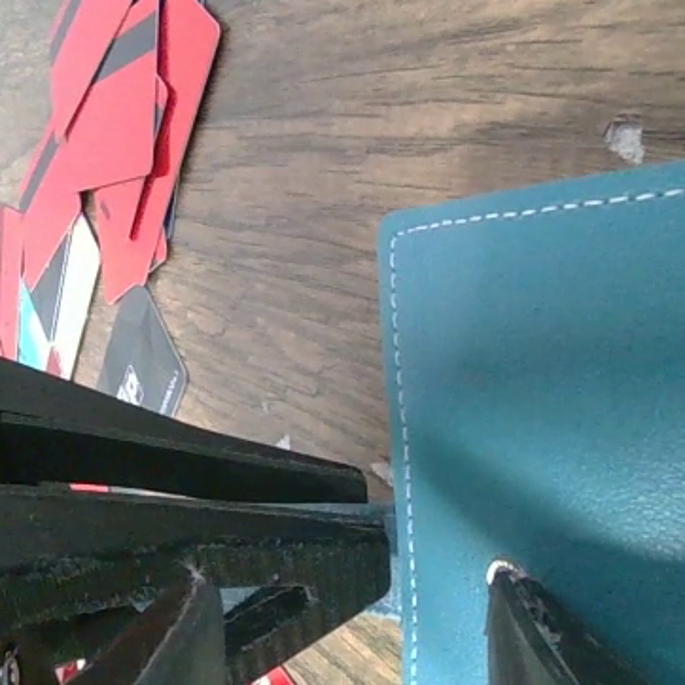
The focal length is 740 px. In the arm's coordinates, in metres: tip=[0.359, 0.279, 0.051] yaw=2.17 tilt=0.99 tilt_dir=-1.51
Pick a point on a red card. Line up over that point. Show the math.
Red card: pixel (97, 0)
Going straight down, the gripper lands at: (462, 593)
Offset right in the image ≈ -0.185 m
Offset up in the image ≈ 0.160 m
Image right, in the arm's axes = (cos(yaw), sin(yaw)) = (cos(2.17), sin(2.17)) = (-0.564, 0.826)
Image up, in the arm's axes = (-sin(yaw), cos(yaw)) = (-0.826, -0.564)
Move = offset right × image right + offset up × image up = -0.185 × (-0.564, 0.826) + 0.160 × (-0.826, -0.564) = (-0.028, -0.243) m
New position = tip + move = (0.359, 0.279) + (-0.028, -0.243) = (0.331, 0.036) m
Length of the move = √((-0.028)² + (-0.243)²) = 0.245 m
Lined up to begin with (within 0.02 m)? 0.245 ≥ 0.02, so no
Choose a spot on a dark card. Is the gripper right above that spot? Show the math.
Dark card: pixel (144, 373)
Going straight down, the gripper lands at: (462, 593)
Offset right in the image ≈ -0.157 m
Offset up in the image ≈ 0.029 m
Image right, in the arm's axes = (cos(yaw), sin(yaw)) = (cos(2.17), sin(2.17)) = (-0.564, 0.826)
Image up, in the arm's axes = (-sin(yaw), cos(yaw)) = (-0.826, -0.564)
Move = offset right × image right + offset up × image up = -0.157 × (-0.564, 0.826) + 0.029 × (-0.826, -0.564) = (0.065, -0.146) m
New position = tip + move = (0.359, 0.279) + (0.065, -0.146) = (0.424, 0.133) m
Length of the move = √(0.065² + (-0.146)²) = 0.160 m
Lined up (within 0.02 m)? 0.160 ≥ 0.02, so no
